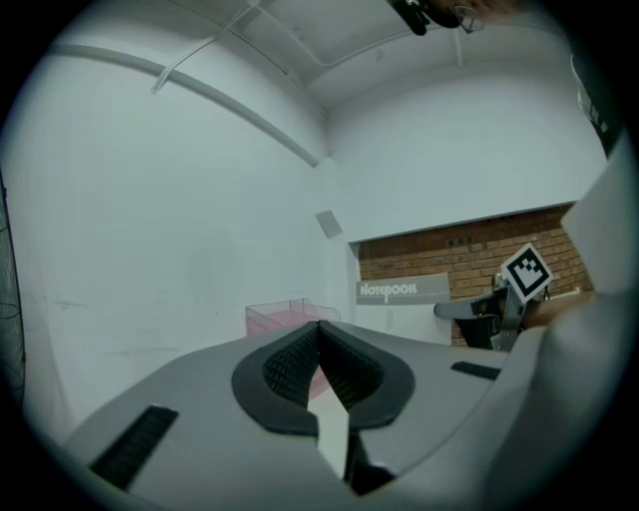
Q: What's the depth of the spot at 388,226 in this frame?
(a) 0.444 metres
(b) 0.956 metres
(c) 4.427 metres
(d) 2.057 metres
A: b
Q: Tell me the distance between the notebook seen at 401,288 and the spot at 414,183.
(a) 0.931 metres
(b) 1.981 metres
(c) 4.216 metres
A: a
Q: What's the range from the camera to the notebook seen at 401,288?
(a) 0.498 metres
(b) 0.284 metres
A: b
